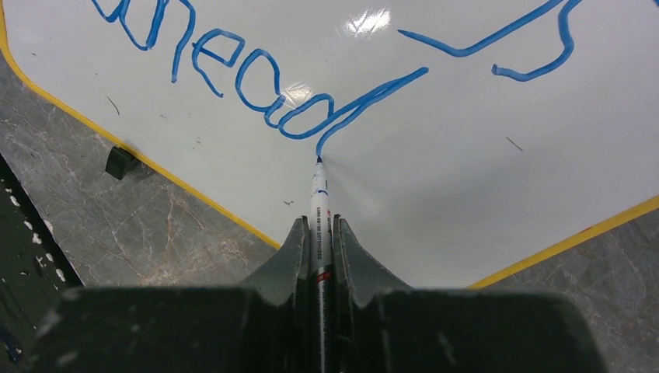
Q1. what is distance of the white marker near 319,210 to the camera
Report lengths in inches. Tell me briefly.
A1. 5.9 inches, roughly.

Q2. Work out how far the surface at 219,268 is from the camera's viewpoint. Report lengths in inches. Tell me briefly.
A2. Looks like 11.1 inches.

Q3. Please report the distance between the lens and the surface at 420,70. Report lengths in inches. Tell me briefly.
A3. Around 6.0 inches.

